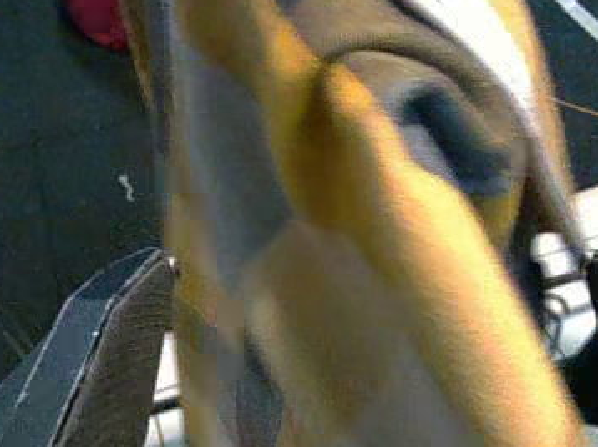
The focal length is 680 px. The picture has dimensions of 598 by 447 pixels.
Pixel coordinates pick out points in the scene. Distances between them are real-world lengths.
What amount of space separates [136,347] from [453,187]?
49 mm

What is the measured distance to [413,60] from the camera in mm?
89

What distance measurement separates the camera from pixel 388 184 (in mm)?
79

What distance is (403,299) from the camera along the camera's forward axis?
0.078m

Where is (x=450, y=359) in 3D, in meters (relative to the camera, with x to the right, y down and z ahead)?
(0.016, 0.015, 0.074)

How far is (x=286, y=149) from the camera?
0.317 ft

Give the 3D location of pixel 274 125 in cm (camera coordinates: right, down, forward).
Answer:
(-0.3, -1.4, 9.9)

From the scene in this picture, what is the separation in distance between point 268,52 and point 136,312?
1.64 inches

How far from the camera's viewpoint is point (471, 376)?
0.237 feet

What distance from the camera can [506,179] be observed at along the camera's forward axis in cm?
9.2

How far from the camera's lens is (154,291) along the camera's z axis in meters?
0.108

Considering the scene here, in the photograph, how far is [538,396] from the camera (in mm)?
71

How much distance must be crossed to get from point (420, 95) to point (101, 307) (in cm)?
4.9

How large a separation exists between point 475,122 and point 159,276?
0.056 m

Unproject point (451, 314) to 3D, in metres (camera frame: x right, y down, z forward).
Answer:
(0.017, 0.010, 0.074)

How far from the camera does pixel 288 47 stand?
0.094m
